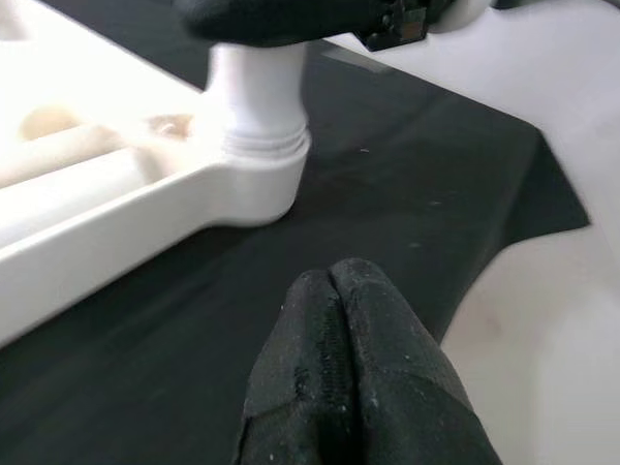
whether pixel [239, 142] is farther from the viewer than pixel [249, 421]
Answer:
Yes.
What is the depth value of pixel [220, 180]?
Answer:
7.1 inches from the camera.
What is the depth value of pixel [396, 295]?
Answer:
That's 3.1 inches.
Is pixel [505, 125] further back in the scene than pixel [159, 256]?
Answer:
Yes.
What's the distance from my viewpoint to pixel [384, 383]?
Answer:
Roughly 2.4 inches from the viewpoint.
